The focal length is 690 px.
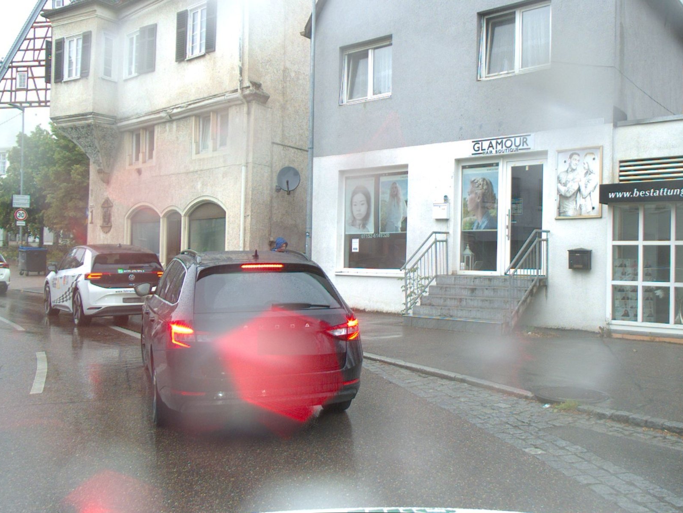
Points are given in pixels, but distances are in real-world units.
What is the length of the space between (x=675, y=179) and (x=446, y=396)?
277 inches

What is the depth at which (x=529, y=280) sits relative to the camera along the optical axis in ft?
41.8

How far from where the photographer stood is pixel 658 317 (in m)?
12.2

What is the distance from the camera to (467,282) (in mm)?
13722

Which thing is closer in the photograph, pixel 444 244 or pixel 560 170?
pixel 560 170

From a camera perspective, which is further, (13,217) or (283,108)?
(13,217)

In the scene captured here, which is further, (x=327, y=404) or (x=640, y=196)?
(x=640, y=196)

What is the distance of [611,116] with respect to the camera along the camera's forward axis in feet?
40.8

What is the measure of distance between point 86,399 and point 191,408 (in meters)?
8.86

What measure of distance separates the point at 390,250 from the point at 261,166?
4.33 m

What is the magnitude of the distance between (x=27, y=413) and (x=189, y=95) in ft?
51.7

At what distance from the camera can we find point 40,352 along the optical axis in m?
10.1

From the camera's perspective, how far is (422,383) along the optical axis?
7.85m

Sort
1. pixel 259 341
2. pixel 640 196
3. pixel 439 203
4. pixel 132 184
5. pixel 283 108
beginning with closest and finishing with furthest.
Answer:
1. pixel 259 341
2. pixel 640 196
3. pixel 439 203
4. pixel 283 108
5. pixel 132 184

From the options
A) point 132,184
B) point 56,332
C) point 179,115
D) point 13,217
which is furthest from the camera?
point 13,217

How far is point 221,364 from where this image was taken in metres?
5.30

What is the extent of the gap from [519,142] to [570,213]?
5.88ft

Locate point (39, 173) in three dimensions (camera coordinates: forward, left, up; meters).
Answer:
(42.26, 18.19, 4.75)

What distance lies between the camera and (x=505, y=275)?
13.5m

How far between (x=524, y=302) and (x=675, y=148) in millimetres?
3634

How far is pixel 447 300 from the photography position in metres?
13.4

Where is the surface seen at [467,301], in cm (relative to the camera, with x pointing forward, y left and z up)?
(1302, -239, -81)

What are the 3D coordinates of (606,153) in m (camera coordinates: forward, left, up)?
(12.48, -4.86, 1.79)
